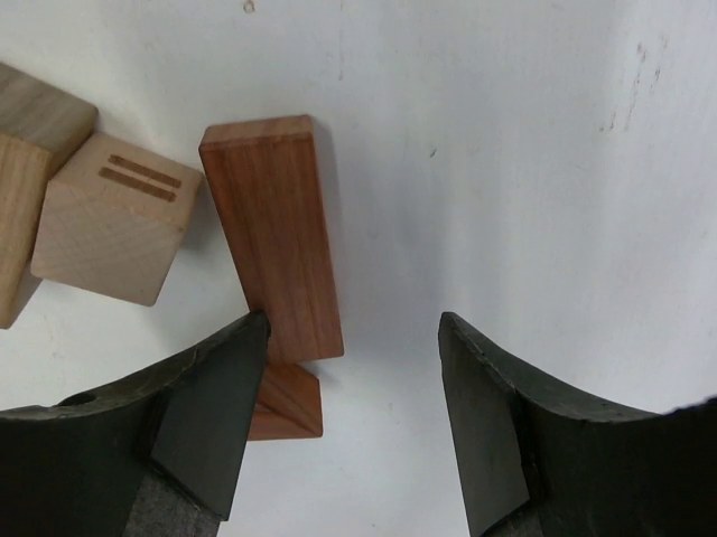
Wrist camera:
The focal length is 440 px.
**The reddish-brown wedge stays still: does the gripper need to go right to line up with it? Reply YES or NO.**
NO

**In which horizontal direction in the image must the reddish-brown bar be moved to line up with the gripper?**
right

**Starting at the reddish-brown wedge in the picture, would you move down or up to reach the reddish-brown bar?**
up

